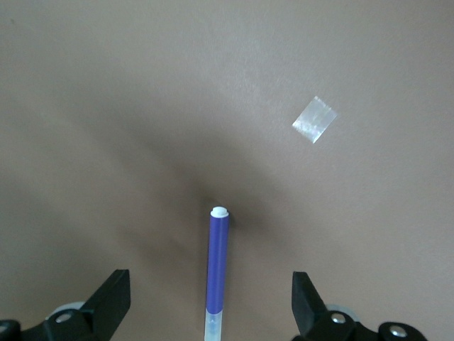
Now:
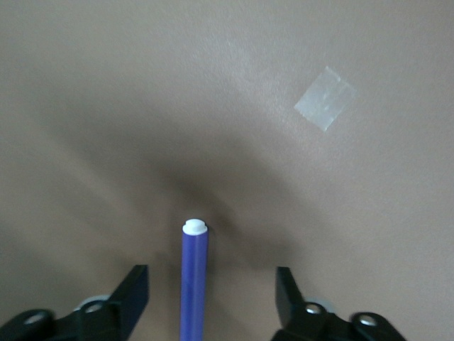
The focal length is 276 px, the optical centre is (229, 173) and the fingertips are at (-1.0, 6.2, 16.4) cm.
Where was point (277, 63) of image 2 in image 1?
[280, 94]
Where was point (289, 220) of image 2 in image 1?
[286, 217]
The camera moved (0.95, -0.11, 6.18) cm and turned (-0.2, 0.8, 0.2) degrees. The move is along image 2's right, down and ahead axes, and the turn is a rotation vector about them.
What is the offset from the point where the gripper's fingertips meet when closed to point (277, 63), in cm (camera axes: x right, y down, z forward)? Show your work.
Same point in image 1: (280, 94)
Lens distortion: small
With the camera's turn undone = (280, 94) rotated by (0.2, -0.8, -0.2) degrees = (276, 93)
Parallax in y = 93 − 63 = 30 px
Pixels from centre = 93 − 173 = -80 px
Depth = (focal length × move down − pixels from centre × move ahead) ÷ parallax = (276 × (-0.11) − (-80) × 6.18) ÷ 30 = (-30.36 − (-494.4)) ÷ 30 = 464.04 ÷ 30 = 15.5 cm
Right of the camera = (x − centre x) × depth ÷ focal length = (277 − 229) × 15.5 ÷ 276 = 2.7 cm
Down from the camera = (y − centre y) × depth ÷ focal length = (63 − 173) × 15.5 ÷ 276 = -6.2 cm
Offset = (right, down, depth) − fingertips = (2.7, -6.2, 15.5) − (-1.0, 6.2, 16.4) = (3.7, -12.4, -0.9) cm
Between the fingers? no
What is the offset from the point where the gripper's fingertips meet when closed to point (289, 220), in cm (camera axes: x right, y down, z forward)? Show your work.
Same point in image 1: (286, 217)
Lens distortion: small
With the camera's turn undone = (286, 217) rotated by (0.2, -0.8, -0.2) degrees = (282, 216)
Parallax in x = 282 − 289 = -7 px, too small to triangulate
Depth ≈ 17.3 cm
Right of the camera = (x − centre x) × depth ÷ focal length = (289 − 229) × 17.3 ÷ 276 = 3.8 cm
Down from the camera = (y − centre y) × depth ÷ focal length = (220 − 173) × 17.3 ÷ 276 = 2.9 cm
Offset = (right, down, depth) − fingertips = (3.8, 2.9, 17.3) − (-1.0, 6.2, 16.4) = (4.8, -3.3, 0.9) cm
Between the fingers? no
